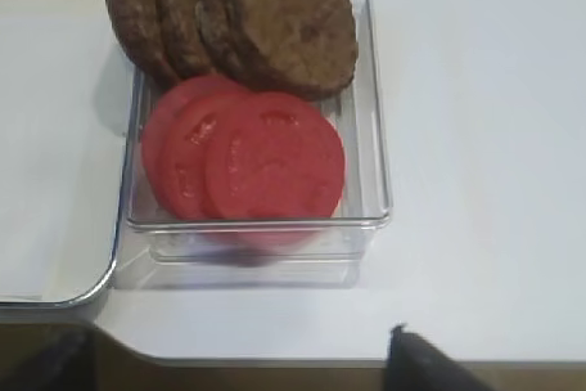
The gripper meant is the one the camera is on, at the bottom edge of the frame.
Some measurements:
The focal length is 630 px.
Input: side-to-side offset of the tomato slice at pixel [181, 184] from fingertips
In centimeters, please.
Output: Left 2.9 cm
Input: If the gripper moves 10 cm in the direction it points, is it still short of the tomato slice at pixel [181, 184], or not? (Y/N)
Output: Y
